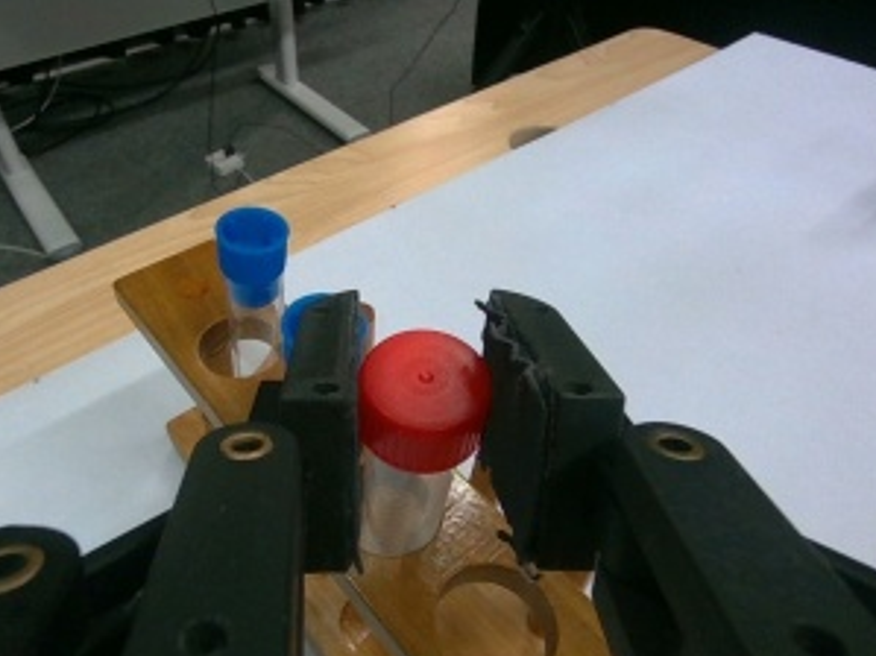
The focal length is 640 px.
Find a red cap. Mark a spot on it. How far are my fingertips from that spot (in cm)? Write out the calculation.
Where the fingertips would meet: pixel (421, 362), depth ~ 11.2 cm
Red cap: pixel (426, 385), depth ~ 8.9 cm
Ahead = object depth - fingertip depth = 8.9 - 11.2 = -2.3 cm
Right of the fingertips ~ -0.2 cm
Down from the fingertips ~ 0.2 cm
Distance = sqrt(ahead**2 + right**2 + down**2) = sqrt((-2.3)**2 + (-0.2)**2 + 0.2**2) = 2.3 cm
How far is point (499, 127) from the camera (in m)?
0.46
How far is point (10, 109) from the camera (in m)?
1.68
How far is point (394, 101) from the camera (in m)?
1.76
